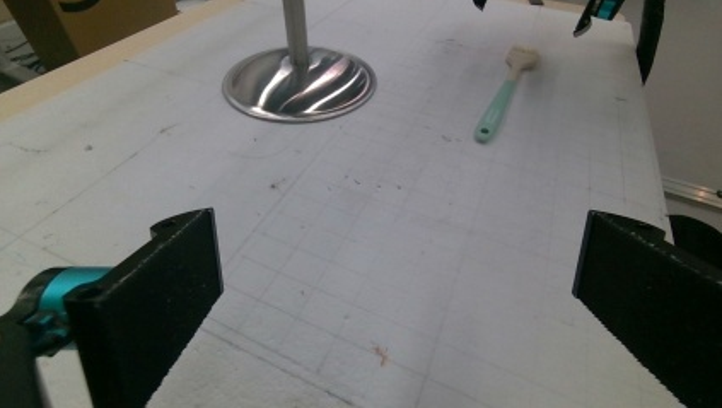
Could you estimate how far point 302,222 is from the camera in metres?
0.240

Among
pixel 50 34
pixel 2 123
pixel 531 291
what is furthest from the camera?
pixel 50 34

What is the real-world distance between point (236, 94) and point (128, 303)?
1.014 feet

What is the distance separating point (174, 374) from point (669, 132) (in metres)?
1.471

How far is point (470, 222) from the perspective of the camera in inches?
9.61

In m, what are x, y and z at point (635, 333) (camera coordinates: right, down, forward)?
(0.058, 0.027, 0.077)

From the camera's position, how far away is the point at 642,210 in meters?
0.258

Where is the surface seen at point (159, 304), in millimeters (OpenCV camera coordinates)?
(-38, 19, 69)

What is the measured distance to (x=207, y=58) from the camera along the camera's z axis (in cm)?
39.3

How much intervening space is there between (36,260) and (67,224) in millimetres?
28

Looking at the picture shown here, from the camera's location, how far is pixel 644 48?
0.439 m

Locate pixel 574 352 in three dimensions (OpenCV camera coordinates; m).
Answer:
(0.108, 0.075, 0.186)

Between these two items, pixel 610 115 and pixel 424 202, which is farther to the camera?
pixel 610 115

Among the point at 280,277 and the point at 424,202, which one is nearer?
the point at 280,277

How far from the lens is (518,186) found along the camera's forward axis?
0.270m

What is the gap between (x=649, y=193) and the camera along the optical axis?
0.270 metres

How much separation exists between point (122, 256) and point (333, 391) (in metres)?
0.148

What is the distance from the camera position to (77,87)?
0.345m

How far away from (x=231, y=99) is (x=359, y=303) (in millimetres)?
229

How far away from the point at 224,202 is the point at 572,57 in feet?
1.360

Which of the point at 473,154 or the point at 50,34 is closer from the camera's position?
the point at 473,154

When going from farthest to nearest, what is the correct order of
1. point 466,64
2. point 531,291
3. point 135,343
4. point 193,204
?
1. point 466,64
2. point 193,204
3. point 531,291
4. point 135,343

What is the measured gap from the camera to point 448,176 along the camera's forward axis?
0.903 ft
